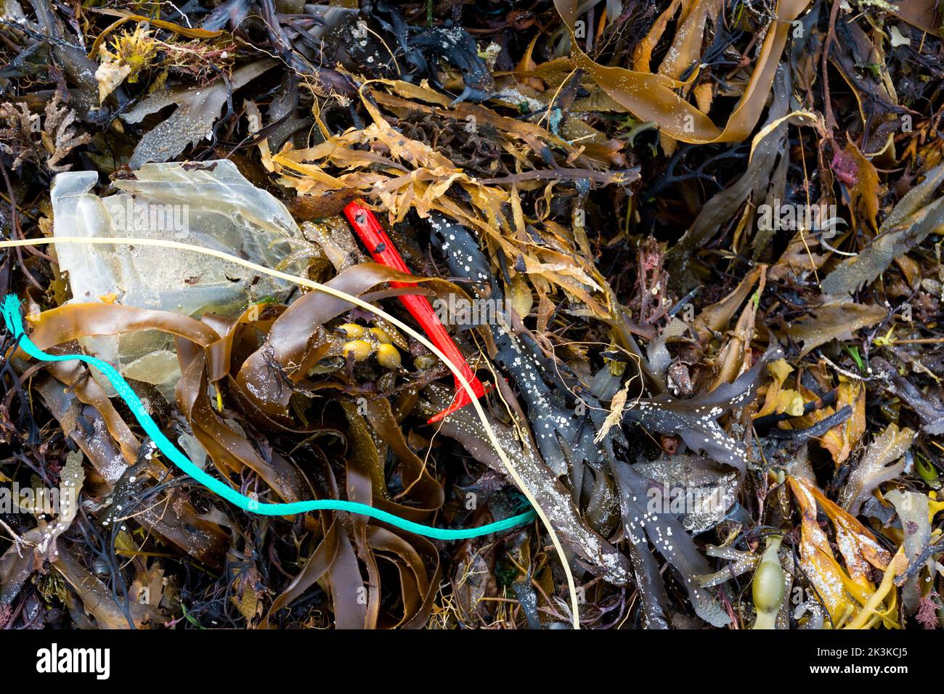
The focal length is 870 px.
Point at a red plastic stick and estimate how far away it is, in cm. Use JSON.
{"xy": [412, 302], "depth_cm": 49.0}
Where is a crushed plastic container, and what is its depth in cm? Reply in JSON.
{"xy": [172, 270], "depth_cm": 49.4}
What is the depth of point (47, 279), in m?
0.521
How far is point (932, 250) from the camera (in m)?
0.562
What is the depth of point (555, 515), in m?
0.493
